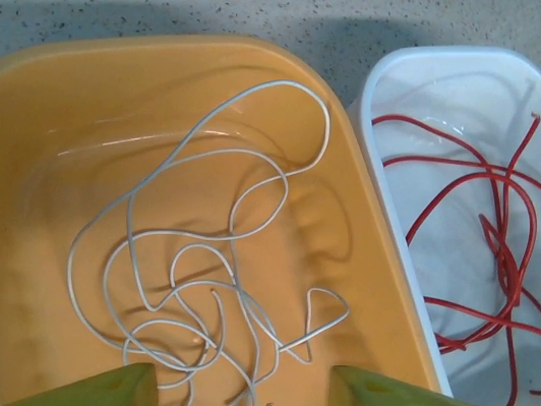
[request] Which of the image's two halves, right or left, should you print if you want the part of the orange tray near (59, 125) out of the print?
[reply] right
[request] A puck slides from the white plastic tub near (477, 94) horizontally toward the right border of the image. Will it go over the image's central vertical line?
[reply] no
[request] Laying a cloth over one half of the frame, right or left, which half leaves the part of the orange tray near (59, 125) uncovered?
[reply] right
